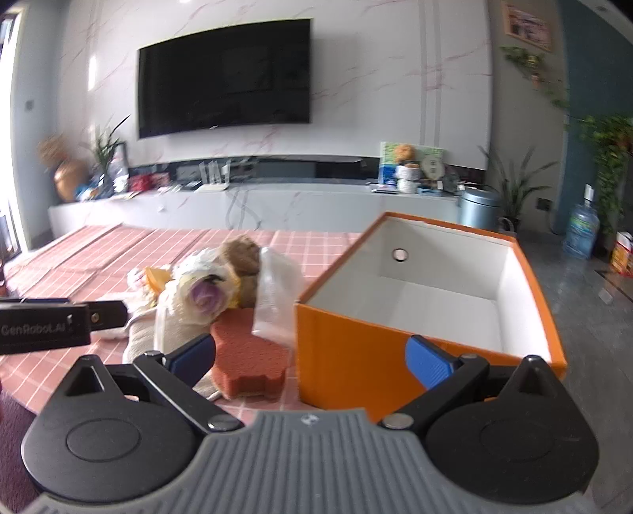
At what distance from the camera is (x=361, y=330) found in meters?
0.199

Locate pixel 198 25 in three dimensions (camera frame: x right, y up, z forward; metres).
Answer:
(-0.765, 1.615, 1.379)

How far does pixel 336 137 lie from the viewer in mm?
1701

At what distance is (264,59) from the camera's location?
141.6cm

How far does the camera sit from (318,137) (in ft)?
5.597

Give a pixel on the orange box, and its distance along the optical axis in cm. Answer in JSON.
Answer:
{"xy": [344, 356], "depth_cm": 21.4}

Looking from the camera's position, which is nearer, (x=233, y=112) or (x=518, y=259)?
(x=518, y=259)

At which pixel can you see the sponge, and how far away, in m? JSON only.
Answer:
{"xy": [249, 352], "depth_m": 0.280}

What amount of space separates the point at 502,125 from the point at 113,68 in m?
2.866

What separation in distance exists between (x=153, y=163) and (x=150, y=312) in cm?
196.7

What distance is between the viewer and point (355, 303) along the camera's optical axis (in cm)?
37.8

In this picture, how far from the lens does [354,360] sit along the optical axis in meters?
0.212

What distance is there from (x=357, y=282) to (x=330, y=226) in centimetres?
134.1

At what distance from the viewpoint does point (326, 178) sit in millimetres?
1827

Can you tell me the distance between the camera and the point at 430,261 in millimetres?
448

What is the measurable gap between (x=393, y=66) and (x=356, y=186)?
2.691ft

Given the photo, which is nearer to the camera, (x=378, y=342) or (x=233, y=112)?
(x=378, y=342)

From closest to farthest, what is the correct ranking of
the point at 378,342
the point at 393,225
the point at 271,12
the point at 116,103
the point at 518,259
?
the point at 378,342
the point at 518,259
the point at 393,225
the point at 271,12
the point at 116,103

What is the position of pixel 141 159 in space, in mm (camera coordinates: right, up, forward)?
(-1269, 789, 1831)
